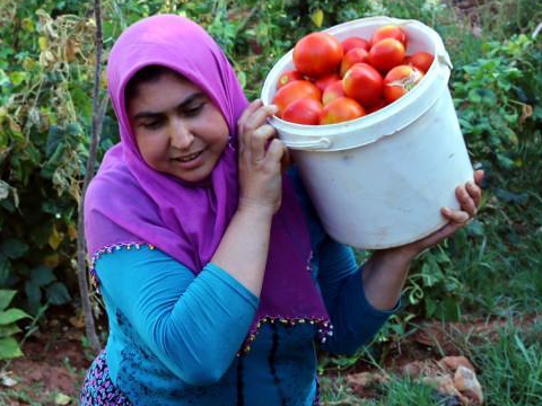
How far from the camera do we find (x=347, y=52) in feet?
5.85

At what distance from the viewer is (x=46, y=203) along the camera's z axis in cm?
328

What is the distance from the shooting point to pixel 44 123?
312 centimetres

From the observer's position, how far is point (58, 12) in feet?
12.8

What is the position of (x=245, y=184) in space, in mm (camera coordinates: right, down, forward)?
(-42, -31, 1607)

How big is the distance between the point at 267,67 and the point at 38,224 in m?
1.24

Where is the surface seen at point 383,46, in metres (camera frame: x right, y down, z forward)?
(0.20, -0.27, 1.70)

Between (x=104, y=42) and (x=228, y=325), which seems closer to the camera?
(x=228, y=325)

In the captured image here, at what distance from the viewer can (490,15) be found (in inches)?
196

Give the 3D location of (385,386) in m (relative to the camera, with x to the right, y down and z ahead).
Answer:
(0.36, 0.57, 3.02)

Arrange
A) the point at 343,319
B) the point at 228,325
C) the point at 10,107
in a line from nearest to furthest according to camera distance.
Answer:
the point at 228,325 < the point at 343,319 < the point at 10,107

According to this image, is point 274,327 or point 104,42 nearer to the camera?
point 274,327

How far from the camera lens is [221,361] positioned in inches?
60.6

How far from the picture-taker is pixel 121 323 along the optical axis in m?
1.77

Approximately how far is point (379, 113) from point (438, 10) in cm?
343

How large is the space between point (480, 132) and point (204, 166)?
190cm

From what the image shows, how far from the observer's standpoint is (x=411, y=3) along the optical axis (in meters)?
5.17

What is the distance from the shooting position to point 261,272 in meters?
1.58

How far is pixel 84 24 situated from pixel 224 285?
1.84 metres

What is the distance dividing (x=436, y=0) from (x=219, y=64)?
9.92ft

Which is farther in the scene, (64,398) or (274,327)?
(64,398)

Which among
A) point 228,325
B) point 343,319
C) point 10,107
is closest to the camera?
point 228,325

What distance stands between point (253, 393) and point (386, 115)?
0.59 m
